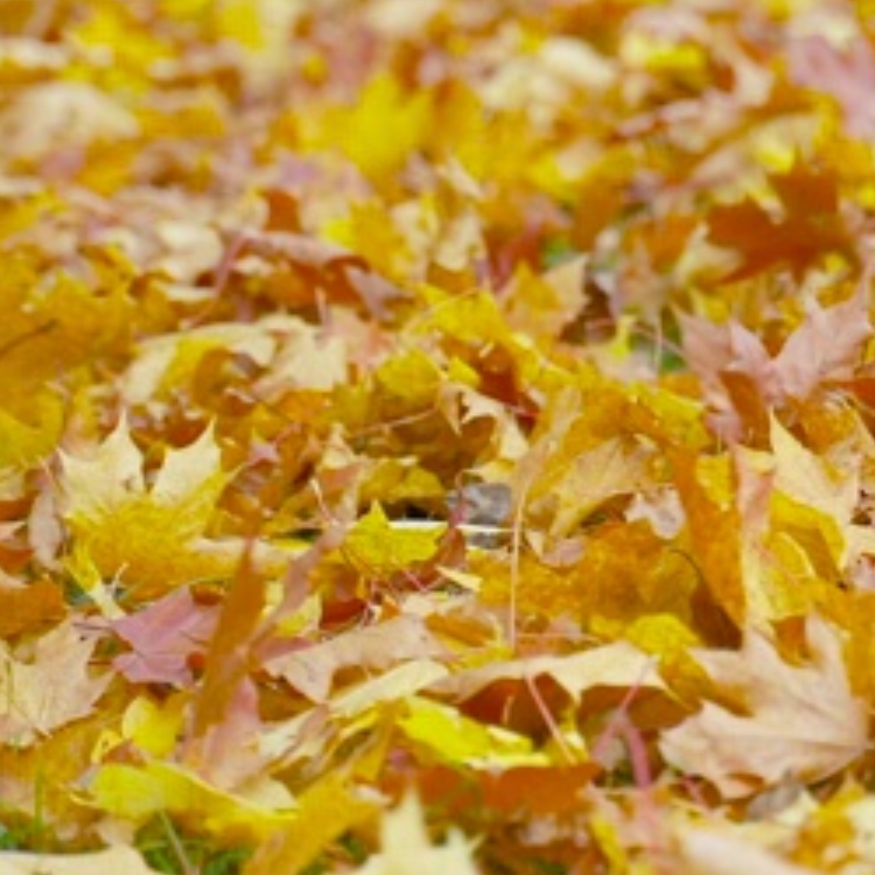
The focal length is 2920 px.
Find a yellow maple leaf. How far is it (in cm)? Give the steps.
Location: (141, 516)
Opposite edges: (64, 519), (215, 509)
Size in pixels = √((215 - 64)² + (519 - 509)²) = 151 px
Physical size ≈ 9.6 cm
Distance from the camera = focal length × physical size / size in pixels = 2920 × 9.6 / 151 = 185.6 cm
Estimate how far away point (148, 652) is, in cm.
174.8
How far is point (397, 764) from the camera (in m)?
1.637
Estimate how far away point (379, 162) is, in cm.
260.9
